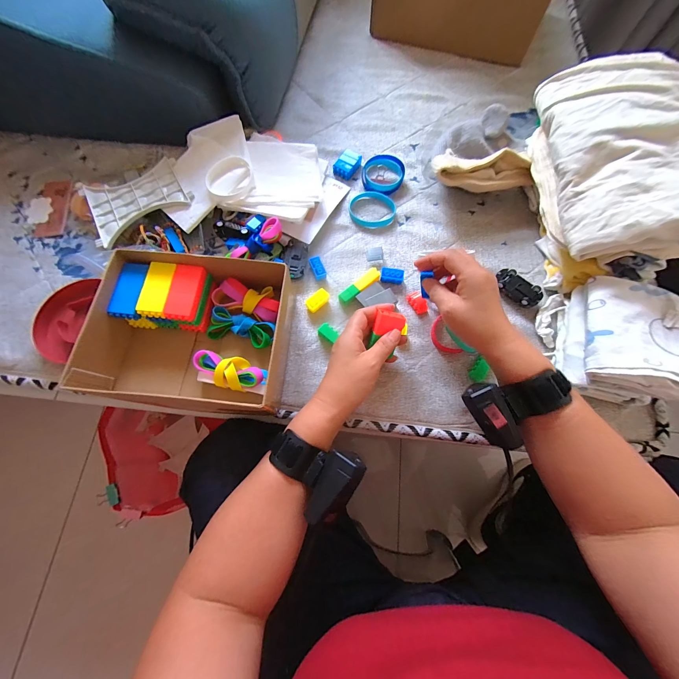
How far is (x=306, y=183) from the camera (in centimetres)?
44.8

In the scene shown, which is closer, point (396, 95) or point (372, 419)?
point (372, 419)

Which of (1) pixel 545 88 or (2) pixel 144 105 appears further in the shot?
(2) pixel 144 105

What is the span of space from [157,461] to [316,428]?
47.6cm

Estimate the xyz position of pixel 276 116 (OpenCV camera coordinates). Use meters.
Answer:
(-0.112, -0.394, 0.519)

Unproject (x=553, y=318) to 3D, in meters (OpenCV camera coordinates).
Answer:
(0.298, -0.029, 0.408)

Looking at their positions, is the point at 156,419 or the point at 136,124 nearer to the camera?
the point at 136,124

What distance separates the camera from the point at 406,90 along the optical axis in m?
0.557

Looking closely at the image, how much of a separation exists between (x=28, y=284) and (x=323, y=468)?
1.642 ft

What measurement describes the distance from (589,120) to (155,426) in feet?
2.881

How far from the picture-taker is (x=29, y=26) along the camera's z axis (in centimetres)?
38.8

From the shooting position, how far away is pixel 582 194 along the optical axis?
0.339 meters

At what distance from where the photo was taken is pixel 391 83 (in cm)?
56.4

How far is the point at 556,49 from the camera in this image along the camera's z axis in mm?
613

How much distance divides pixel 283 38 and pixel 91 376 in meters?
0.575

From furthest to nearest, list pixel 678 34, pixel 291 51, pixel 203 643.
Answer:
pixel 678 34 > pixel 291 51 > pixel 203 643

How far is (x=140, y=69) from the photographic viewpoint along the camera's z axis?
41.3 centimetres

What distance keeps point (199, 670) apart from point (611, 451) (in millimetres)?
363

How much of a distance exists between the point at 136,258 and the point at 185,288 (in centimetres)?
7.1

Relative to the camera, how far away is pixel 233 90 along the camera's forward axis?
0.444 metres

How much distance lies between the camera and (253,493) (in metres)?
0.280

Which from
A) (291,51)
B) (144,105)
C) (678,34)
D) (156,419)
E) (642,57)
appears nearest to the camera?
(642,57)

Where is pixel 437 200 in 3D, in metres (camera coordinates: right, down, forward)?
(0.159, -0.226, 0.479)
